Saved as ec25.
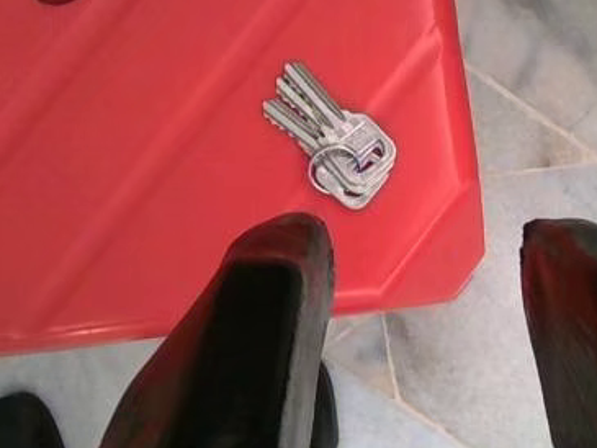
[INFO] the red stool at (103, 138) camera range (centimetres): 21.4
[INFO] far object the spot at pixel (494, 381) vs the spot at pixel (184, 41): spot at pixel (494, 381)
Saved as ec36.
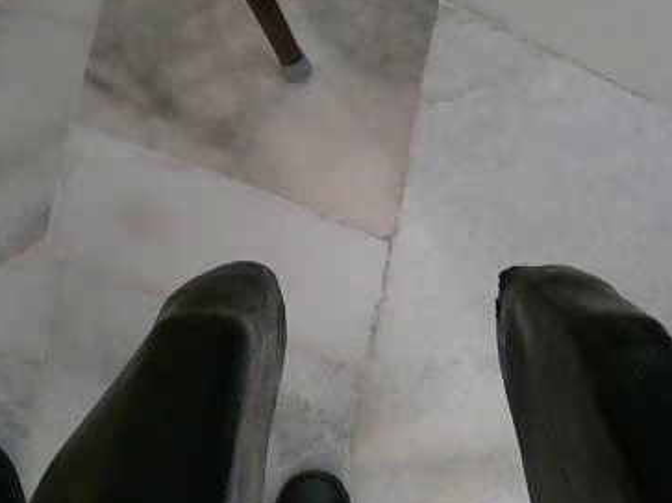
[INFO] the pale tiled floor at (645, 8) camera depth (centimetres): 68.6
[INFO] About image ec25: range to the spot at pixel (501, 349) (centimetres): 62.2
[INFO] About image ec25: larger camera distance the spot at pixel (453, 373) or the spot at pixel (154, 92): spot at pixel (453, 373)
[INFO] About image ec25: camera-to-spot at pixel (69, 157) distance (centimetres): 21.6
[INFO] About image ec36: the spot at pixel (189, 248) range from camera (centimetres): 67.5
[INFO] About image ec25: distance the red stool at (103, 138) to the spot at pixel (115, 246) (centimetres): 3.4
